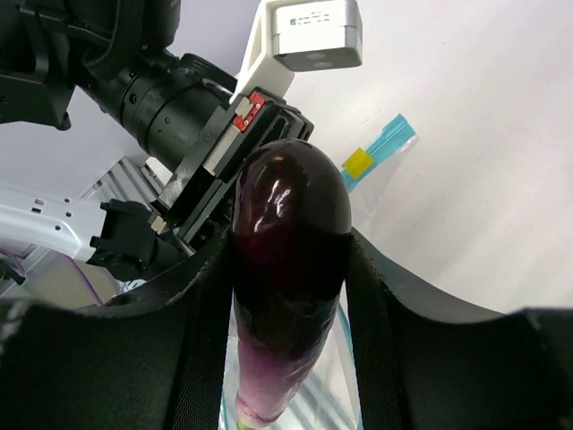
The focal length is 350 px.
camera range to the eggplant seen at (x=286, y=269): 0.122 m.
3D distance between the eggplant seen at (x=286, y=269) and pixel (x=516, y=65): 0.539 m.
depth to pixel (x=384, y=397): 0.083 m.
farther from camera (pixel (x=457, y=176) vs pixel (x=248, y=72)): Pixel (x=457, y=176).
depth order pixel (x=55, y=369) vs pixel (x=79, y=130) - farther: Pixel (x=79, y=130).
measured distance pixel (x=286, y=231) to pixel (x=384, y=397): 0.058 m.
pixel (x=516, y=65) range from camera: 0.488 m.
